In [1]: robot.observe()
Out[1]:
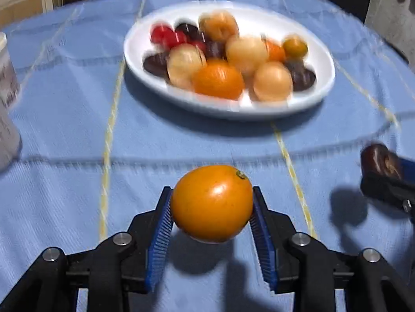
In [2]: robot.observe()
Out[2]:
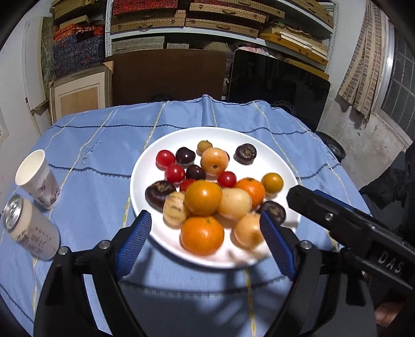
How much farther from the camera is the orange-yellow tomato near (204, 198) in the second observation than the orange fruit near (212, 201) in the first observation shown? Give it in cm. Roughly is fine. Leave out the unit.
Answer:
6
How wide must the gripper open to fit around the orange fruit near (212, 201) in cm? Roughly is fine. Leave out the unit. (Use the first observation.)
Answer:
4
